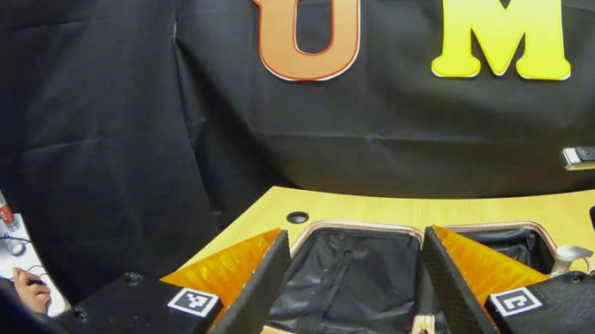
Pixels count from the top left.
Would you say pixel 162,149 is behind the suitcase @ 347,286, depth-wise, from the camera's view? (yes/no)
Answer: yes
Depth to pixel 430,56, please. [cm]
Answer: 50.6 cm
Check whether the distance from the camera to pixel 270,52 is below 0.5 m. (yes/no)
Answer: no
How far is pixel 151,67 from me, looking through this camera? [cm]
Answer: 66.6 cm
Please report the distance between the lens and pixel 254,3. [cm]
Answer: 64.6 cm
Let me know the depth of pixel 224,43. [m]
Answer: 0.672 m
